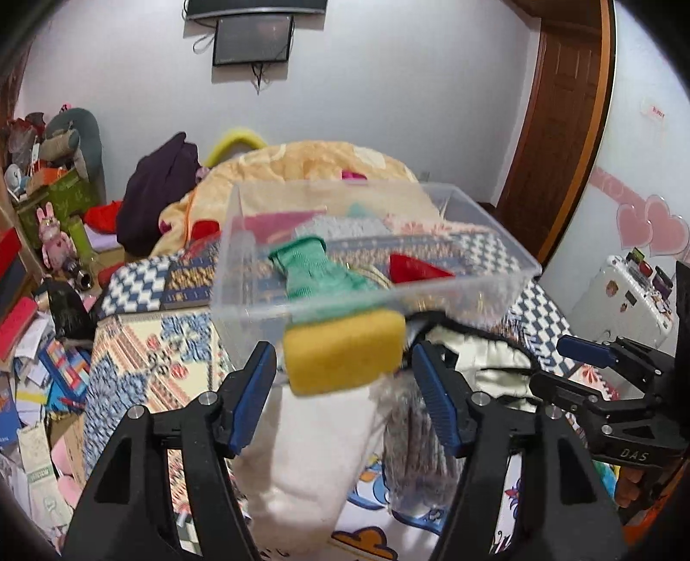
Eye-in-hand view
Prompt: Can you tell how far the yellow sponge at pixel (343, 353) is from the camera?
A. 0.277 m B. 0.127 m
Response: B.

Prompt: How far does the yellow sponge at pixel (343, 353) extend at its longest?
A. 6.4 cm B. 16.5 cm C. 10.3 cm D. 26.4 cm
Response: A.

